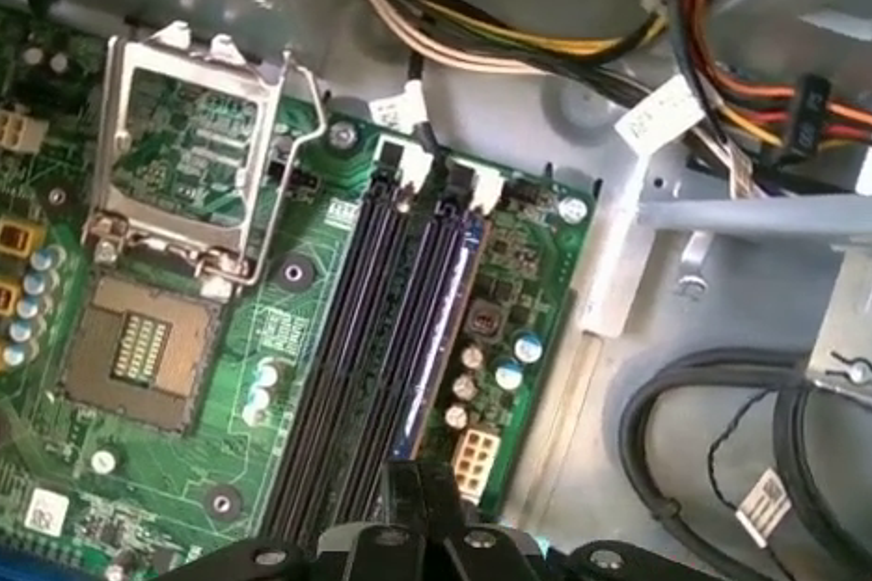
Operator: From this photo, how wide is the square processor socket at pixel (146,341)? Answer in cm. Return JSON.
Robot: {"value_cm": 4.0}
Operator: How far back from the lens is the green motherboard? Answer in cm. Return JSON.
Robot: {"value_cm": 22.5}
Operator: Quick check: how far is the green motherboard at pixel (13,388) from the square processor socket at pixel (146,341)? Answer in cm. Return JSON.
Robot: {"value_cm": 4.4}
